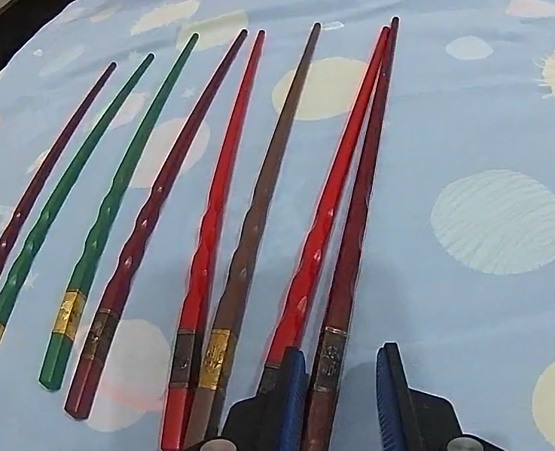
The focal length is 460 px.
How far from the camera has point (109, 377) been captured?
0.15m

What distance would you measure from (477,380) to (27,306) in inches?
6.92

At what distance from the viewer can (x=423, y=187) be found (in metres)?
0.17

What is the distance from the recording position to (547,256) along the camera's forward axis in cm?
13.3

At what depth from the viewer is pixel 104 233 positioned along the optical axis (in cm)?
19.1

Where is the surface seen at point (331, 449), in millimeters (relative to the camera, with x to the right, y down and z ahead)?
(13, 60, 114)

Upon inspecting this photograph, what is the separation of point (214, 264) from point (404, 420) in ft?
0.32

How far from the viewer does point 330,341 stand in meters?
0.13

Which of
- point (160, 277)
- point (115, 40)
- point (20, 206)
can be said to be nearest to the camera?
point (160, 277)

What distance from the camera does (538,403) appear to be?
105mm

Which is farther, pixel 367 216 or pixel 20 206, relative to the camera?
pixel 20 206

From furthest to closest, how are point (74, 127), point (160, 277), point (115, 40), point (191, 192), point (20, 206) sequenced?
1. point (115, 40)
2. point (74, 127)
3. point (20, 206)
4. point (191, 192)
5. point (160, 277)

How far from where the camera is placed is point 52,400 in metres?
0.15

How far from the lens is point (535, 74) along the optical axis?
19.3 cm

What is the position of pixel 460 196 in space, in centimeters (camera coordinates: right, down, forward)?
(6.5, -1.1, 15.8)

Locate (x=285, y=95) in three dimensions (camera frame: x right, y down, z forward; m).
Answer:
(0.003, -0.064, 0.224)

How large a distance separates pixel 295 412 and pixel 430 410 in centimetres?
2.9

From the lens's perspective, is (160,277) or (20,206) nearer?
(160,277)

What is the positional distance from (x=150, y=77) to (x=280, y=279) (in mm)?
185

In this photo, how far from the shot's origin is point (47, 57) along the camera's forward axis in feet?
1.23

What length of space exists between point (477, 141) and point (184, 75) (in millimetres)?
173
